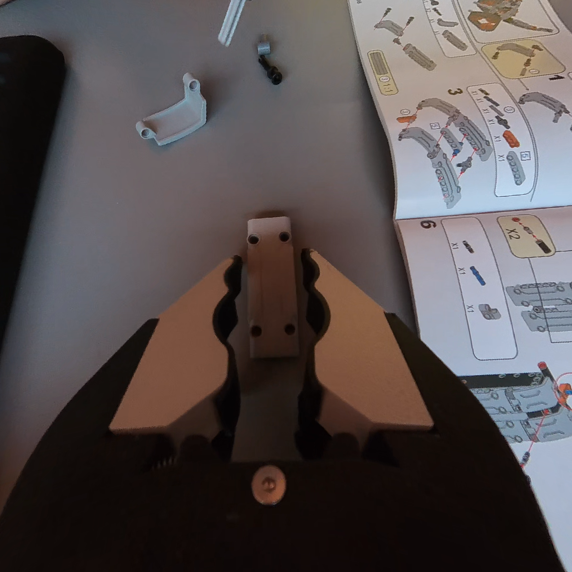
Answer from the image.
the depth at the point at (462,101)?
16.0 cm

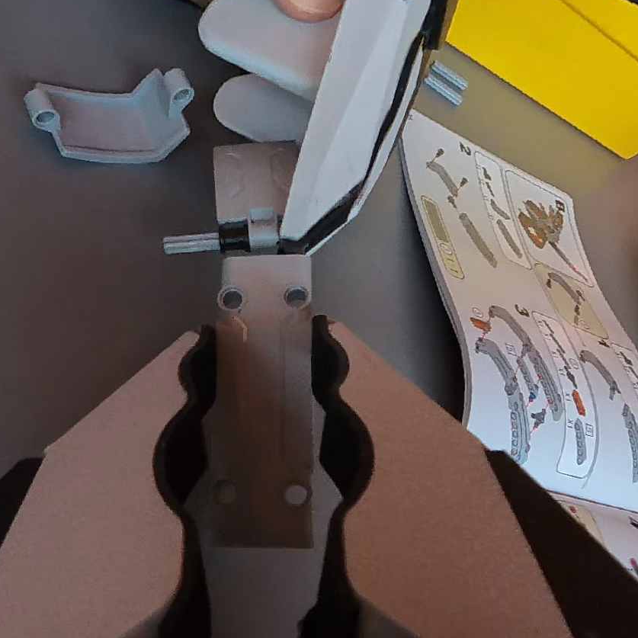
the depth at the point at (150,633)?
6.4 cm

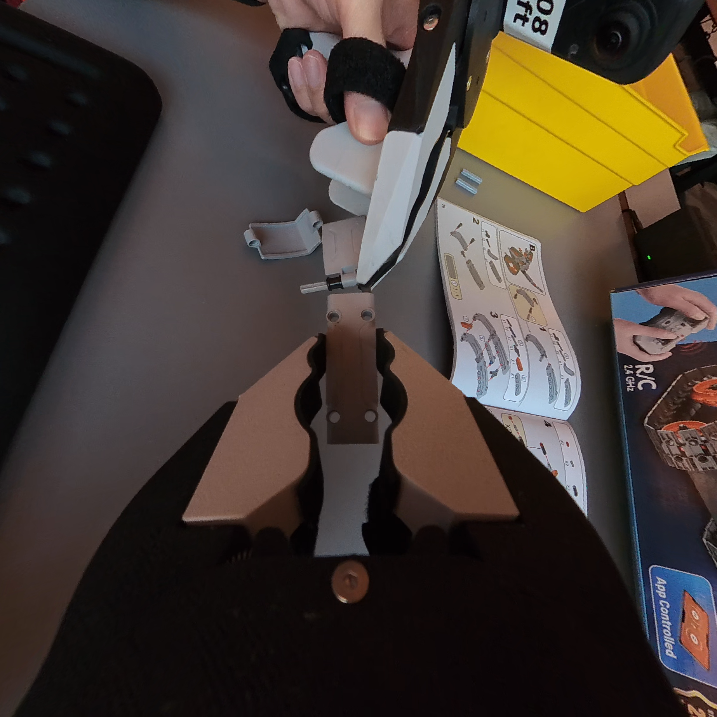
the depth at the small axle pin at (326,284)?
16.3 cm

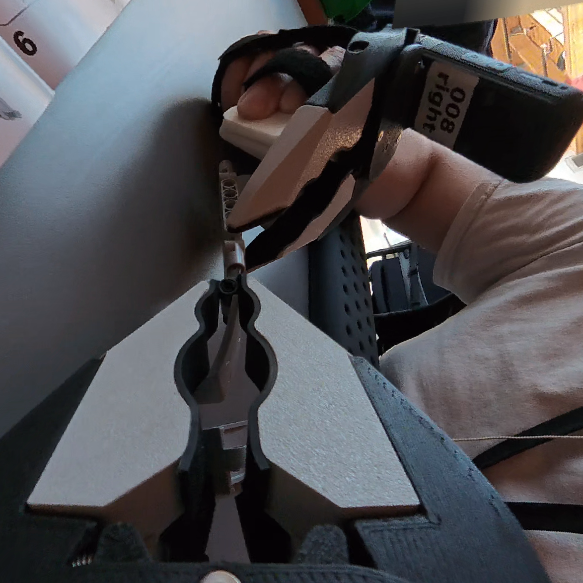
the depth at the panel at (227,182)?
18.9 cm

